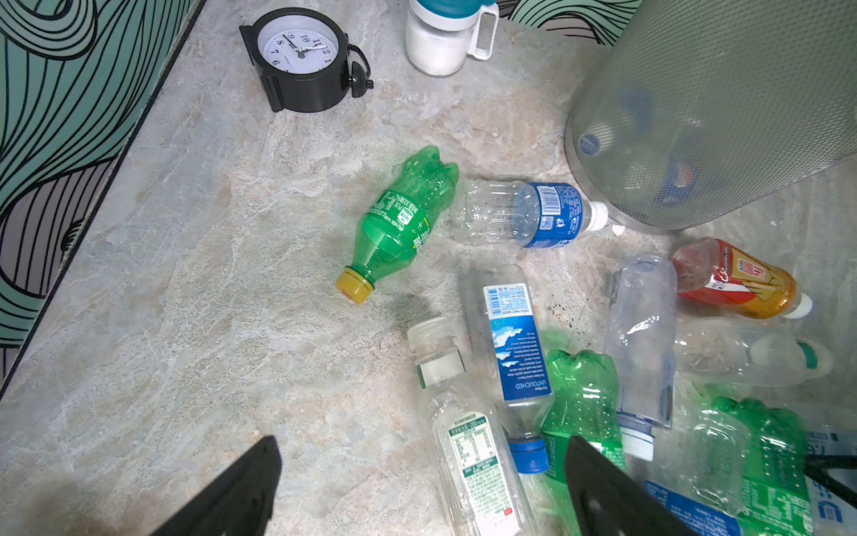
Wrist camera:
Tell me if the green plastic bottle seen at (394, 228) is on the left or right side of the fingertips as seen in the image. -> Left
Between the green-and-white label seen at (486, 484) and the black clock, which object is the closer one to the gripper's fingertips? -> The green-and-white label
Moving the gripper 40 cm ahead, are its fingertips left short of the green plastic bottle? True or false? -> False
